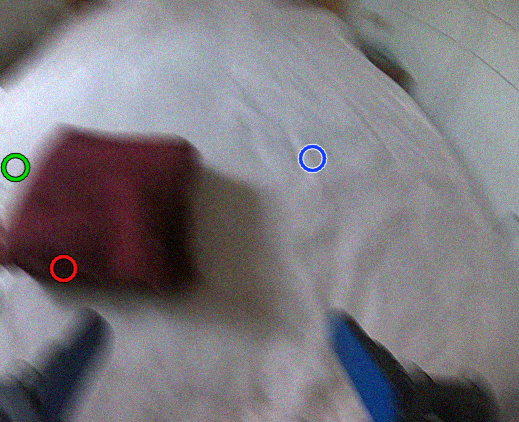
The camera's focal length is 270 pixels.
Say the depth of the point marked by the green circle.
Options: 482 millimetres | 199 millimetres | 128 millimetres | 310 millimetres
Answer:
310 millimetres
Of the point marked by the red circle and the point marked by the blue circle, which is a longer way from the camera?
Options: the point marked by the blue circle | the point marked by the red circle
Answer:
the point marked by the blue circle
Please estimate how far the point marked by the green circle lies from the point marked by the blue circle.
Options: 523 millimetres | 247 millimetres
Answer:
523 millimetres
